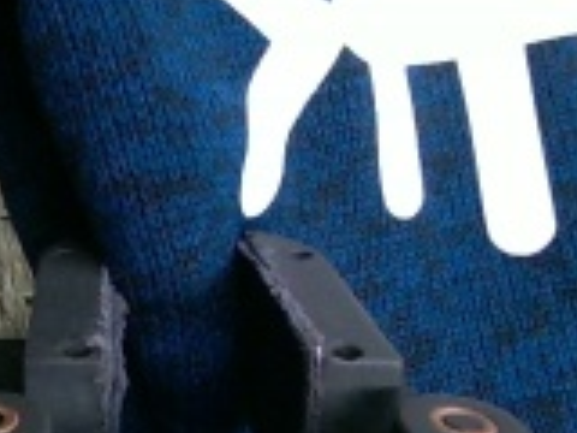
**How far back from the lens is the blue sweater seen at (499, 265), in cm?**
13.4cm

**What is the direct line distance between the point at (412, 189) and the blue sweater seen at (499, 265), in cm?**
2.0cm

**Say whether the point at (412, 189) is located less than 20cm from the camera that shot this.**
yep

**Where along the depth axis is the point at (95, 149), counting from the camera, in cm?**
9.1cm

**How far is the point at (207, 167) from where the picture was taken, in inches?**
3.8in

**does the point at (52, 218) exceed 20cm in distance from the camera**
nope

